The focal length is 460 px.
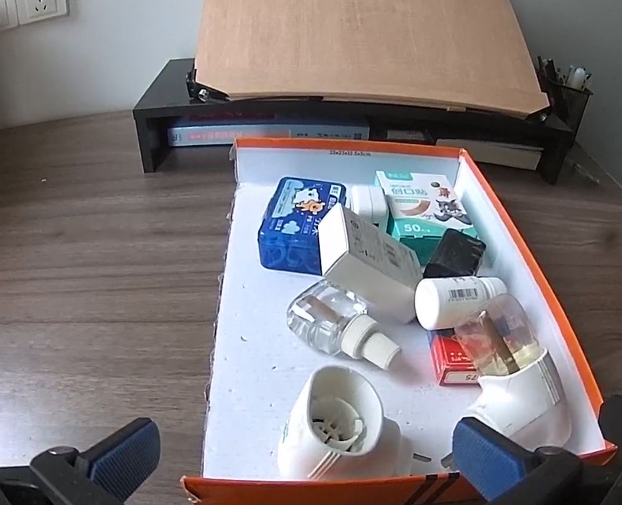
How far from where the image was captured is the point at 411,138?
0.536 m

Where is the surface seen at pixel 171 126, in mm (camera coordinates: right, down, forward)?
(-156, -147, 490)

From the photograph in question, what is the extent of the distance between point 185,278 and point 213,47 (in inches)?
10.06

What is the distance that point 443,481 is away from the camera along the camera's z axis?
18.6cm

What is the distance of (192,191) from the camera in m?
0.434

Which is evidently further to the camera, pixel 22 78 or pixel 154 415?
pixel 22 78

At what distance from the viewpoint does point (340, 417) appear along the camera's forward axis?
0.206 metres

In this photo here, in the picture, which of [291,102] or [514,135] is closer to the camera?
[291,102]

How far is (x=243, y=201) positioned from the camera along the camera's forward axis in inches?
16.42

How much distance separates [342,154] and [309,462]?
0.306 metres

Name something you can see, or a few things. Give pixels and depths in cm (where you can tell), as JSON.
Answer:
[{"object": "white pill bottle", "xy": [456, 299], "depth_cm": 26.2}, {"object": "black adapter", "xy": [456, 255], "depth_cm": 30.5}, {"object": "green plaster box", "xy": [423, 201], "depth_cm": 37.3}, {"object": "red pack", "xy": [456, 360], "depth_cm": 26.1}, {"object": "clear refill bottle", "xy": [327, 313]}, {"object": "blue pack", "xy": [291, 222], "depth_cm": 33.8}]

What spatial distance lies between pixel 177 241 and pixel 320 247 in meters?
0.127

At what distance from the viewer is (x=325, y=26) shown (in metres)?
0.453

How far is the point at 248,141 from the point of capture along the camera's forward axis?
415 mm

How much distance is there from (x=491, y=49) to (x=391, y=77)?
0.494ft

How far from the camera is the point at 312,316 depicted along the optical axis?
28.0 centimetres

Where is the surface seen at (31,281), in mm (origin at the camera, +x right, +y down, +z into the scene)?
(-233, 17, 329)

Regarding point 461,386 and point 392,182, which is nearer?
point 461,386
